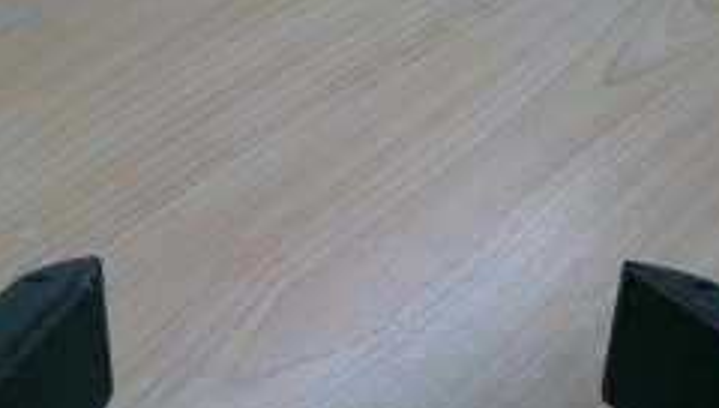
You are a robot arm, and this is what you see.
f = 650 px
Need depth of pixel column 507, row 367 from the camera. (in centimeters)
About 12.9 centimeters
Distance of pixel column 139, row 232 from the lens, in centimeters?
About 16.0 centimeters
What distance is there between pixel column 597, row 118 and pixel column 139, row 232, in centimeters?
About 12.1 centimeters
